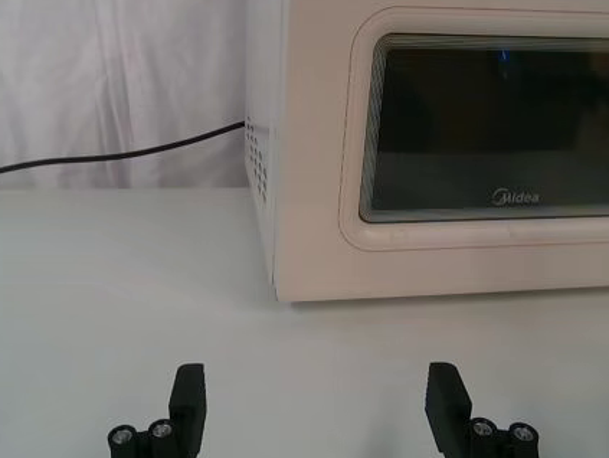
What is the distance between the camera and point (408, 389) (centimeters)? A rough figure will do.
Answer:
36 cm
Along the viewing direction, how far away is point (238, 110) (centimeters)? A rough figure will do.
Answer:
66 cm
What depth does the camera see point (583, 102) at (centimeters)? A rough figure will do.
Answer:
38 cm
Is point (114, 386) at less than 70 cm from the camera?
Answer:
yes
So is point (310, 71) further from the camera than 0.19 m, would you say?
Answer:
yes
